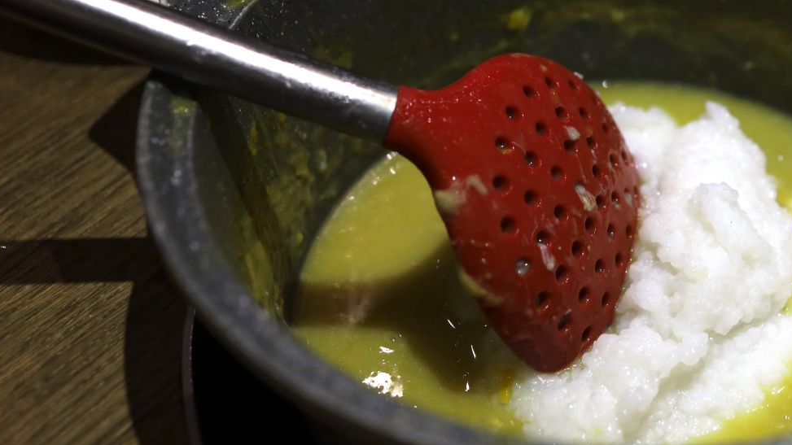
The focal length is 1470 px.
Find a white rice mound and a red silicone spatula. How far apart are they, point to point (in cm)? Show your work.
White rice mound: at (703, 294), depth ~ 39.6 cm
Red silicone spatula: at (527, 197), depth ~ 38.7 cm
Offset across the image ~ 5.4 cm
Depth offset = 39.6 - 38.7 = 0.9 cm
Straight-line distance = sqrt(offset across the image**2 + depth offset**2) = sqrt(5.4**2 + 0.9**2) = 5.5 cm
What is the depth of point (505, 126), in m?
0.391
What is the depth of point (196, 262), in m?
0.325
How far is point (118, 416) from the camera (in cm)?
37.5
